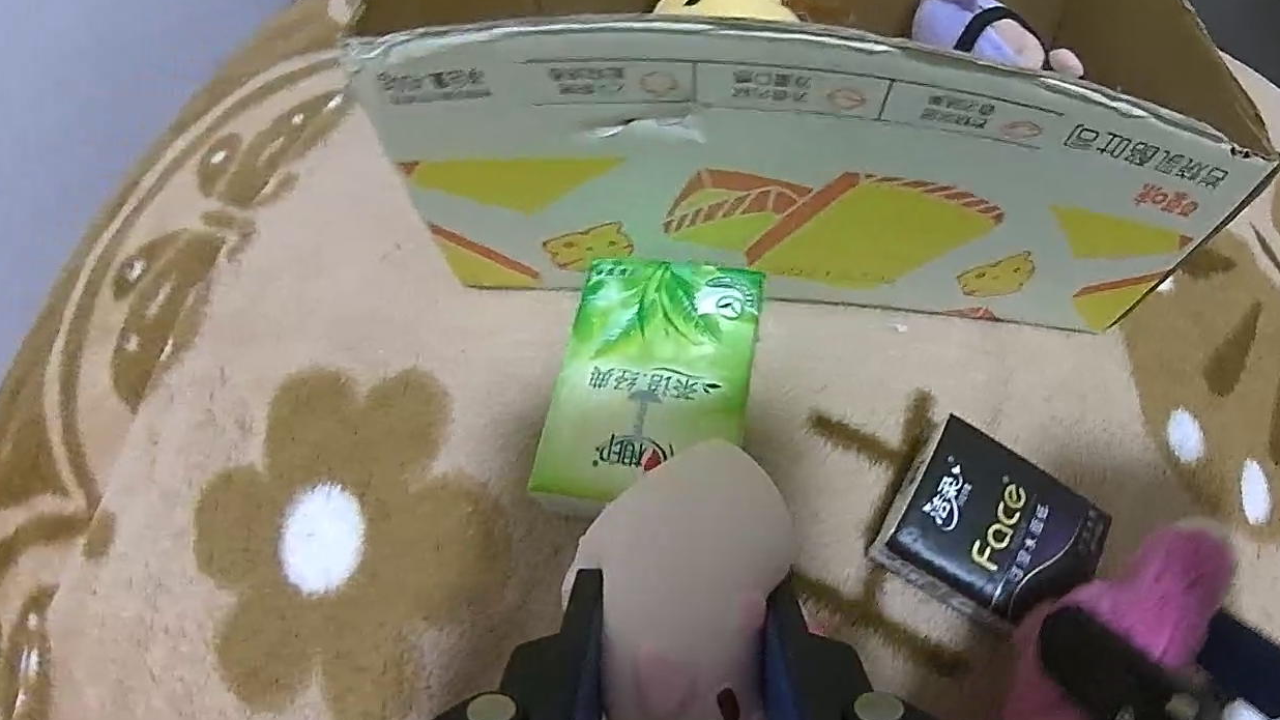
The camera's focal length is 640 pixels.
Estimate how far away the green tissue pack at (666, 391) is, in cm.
17.3
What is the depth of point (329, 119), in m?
0.249
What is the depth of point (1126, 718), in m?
0.096
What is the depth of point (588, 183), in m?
0.156
